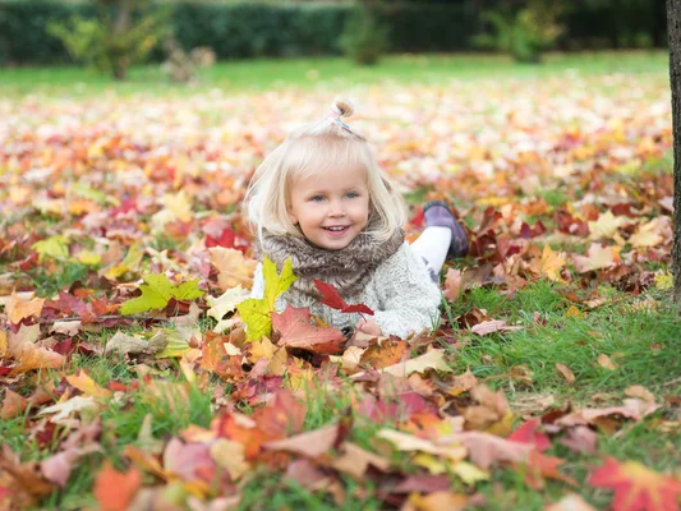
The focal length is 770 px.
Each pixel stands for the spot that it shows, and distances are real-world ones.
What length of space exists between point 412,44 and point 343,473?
24864 millimetres

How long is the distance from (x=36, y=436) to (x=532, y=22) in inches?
719

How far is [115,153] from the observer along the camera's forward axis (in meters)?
5.95

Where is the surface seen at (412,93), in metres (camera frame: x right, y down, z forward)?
(1.04, -2.35, 11.11)

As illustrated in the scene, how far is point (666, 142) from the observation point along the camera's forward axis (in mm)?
5115

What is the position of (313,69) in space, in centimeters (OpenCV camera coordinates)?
(-66, -455, 1875)

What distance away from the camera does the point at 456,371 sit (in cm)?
213

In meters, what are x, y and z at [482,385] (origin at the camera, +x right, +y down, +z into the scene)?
(0.35, 0.32, 1.88)

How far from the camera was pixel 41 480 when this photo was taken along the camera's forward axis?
5.22 feet

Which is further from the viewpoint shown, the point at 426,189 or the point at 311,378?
the point at 426,189

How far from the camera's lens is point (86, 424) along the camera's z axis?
181cm

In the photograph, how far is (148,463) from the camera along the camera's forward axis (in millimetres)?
1566

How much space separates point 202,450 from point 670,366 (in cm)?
116

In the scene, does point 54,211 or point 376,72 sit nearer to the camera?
point 54,211

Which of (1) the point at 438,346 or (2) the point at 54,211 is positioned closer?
(1) the point at 438,346

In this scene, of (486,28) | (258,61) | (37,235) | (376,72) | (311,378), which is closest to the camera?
(311,378)

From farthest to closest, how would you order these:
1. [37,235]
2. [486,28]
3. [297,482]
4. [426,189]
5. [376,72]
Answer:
[486,28]
[376,72]
[426,189]
[37,235]
[297,482]

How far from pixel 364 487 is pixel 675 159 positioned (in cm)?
132

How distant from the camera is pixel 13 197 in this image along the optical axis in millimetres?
4460

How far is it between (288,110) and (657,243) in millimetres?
6952

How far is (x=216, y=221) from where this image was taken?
379cm

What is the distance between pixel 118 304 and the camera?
2727mm

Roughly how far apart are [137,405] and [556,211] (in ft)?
8.12
